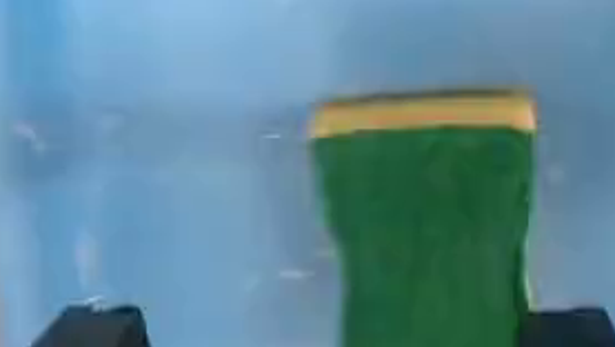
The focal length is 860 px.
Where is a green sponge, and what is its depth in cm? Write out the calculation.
Pixel: (422, 176)
Endpoints: (340, 250), (522, 250)
Apparent span = 522 − 340 = 182 px
True span ≈ 5.8 cm
Distance from the camera = focal length × true span ÷ apparent span = 860 × 5.8 ÷ 182 = 27.4 cm
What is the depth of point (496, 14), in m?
0.276
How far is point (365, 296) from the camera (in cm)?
28.2
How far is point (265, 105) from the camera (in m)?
0.291
